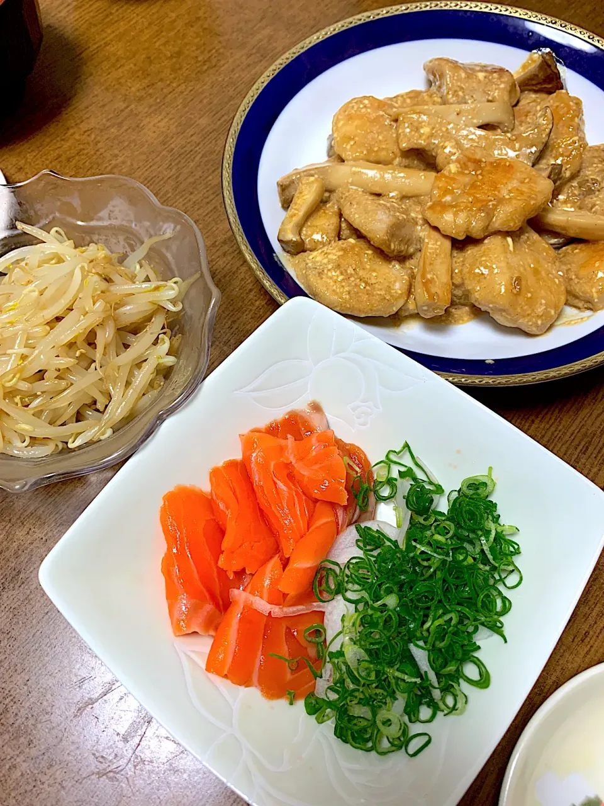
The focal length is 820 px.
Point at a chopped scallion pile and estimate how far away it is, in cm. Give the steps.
Pixel: (414, 609)
Endpoints: (368, 750), (465, 478)
Span in the image = sqrt((465 - 368)**2 + (750 - 478)**2) = 289 px
Real span ~ 14.0 cm
Depth = focal length * real span / span in the image = 820 * 14.0 / 289 = 39.7 cm
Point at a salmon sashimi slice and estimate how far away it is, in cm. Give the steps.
Pixel: (193, 561)
Endpoints: (184, 485), (203, 633)
Span in the image = sqrt((203 - 184)**2 + (633 - 485)**2) = 149 px
Real span ~ 7.5 cm
Depth = focal length * real span / span in the image = 820 * 7.5 / 149 = 41.3 cm
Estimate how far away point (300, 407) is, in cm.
46.5
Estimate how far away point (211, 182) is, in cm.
59.7
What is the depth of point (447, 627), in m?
0.400
